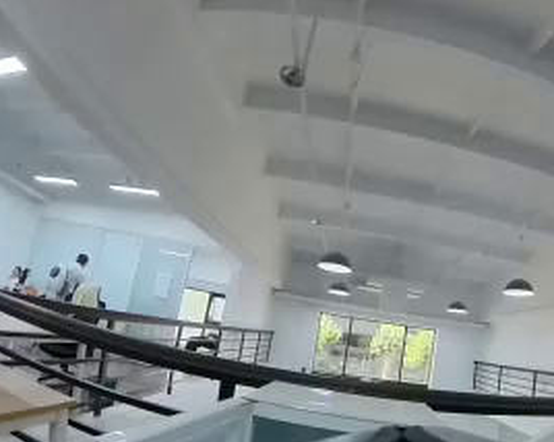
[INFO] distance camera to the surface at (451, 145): 134.0 inches.
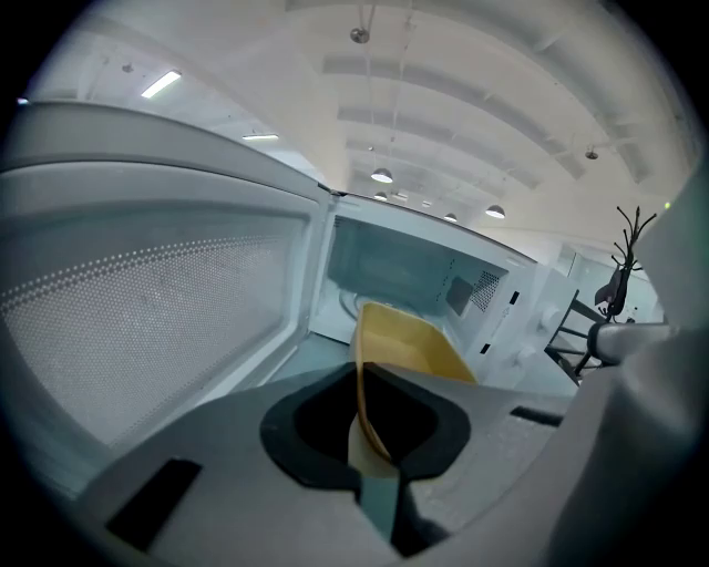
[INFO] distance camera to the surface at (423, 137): 122.9 inches.
